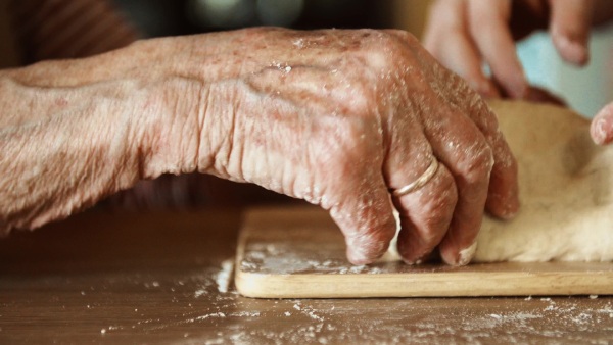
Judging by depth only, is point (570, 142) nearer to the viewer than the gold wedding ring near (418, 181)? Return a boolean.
false
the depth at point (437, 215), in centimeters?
40.7 centimeters
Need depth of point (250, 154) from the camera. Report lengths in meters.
0.401 meters
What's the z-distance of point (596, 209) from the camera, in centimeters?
44.0 centimeters
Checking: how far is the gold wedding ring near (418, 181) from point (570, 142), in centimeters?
10.7 centimeters
